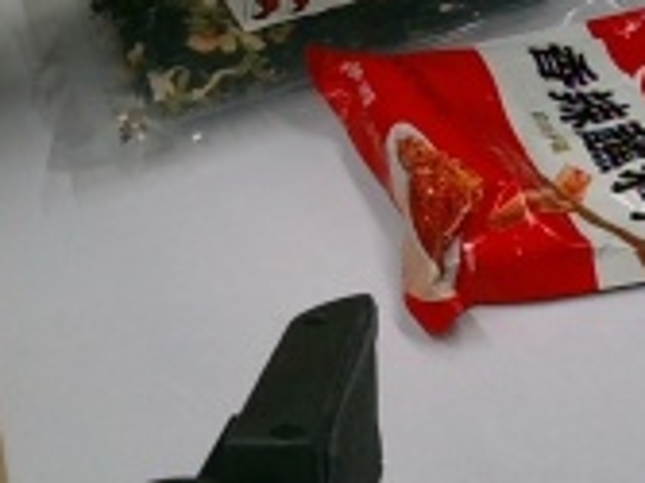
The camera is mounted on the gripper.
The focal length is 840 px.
Is the surface at column 330, row 71 at a shallower depth than the surface at column 152, row 446? Return a boolean.
Answer: False
How far is the surface at column 453, row 361 from me, looking through this camera? A rough figure will do.
Answer: ~23 cm.
If I'm looking through this camera, how far away is the surface at column 140, row 187? A rough figure will do.
Answer: ~33 cm.
